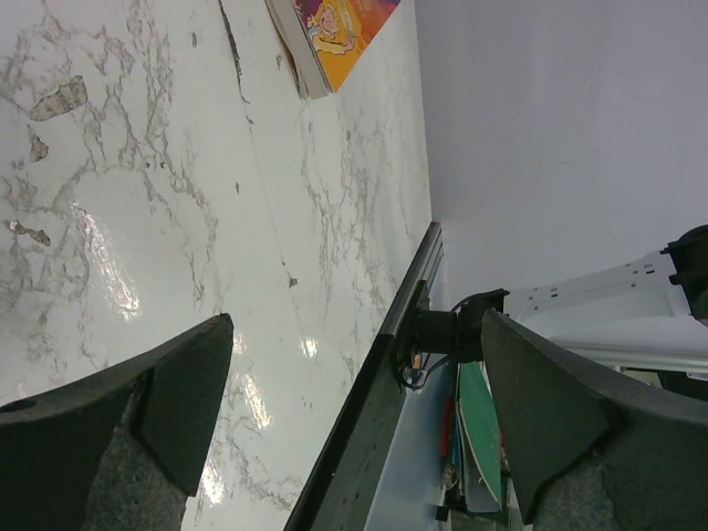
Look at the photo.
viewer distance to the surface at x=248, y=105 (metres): 0.262
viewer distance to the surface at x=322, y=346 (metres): 0.369
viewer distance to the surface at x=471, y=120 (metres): 0.770
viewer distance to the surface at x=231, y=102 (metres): 0.247
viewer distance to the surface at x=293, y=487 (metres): 0.326
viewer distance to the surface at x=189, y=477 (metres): 0.112
